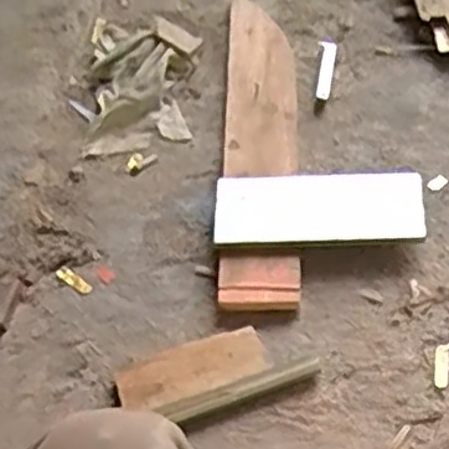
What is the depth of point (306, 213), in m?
1.013
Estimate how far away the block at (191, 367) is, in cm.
93.5
